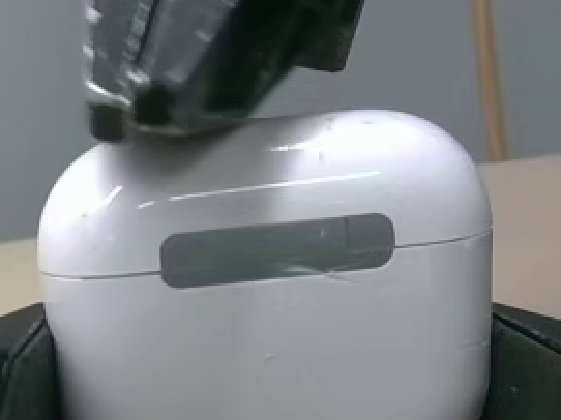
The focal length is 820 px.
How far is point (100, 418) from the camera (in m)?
0.091
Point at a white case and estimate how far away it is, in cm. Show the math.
Pixel: (268, 292)
Endpoints: (52, 329), (489, 284)
Apparent size = √((489 - 52)² + (329 - 284)²) = 439 px
Physical size ≈ 4.8 cm
Depth = focal length × physical size / apparent size = 820 × 4.8 / 439 = 9.0 cm
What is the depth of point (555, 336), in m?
0.084
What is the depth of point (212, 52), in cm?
7.1
